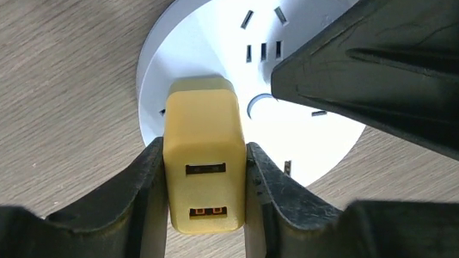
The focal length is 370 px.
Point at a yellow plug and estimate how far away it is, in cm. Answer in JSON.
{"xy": [204, 145], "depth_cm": 11.2}
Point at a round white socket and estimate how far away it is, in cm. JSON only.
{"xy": [241, 21], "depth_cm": 14.2}
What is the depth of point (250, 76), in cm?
15.2
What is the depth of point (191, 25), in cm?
14.0
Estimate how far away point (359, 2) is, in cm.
11.2
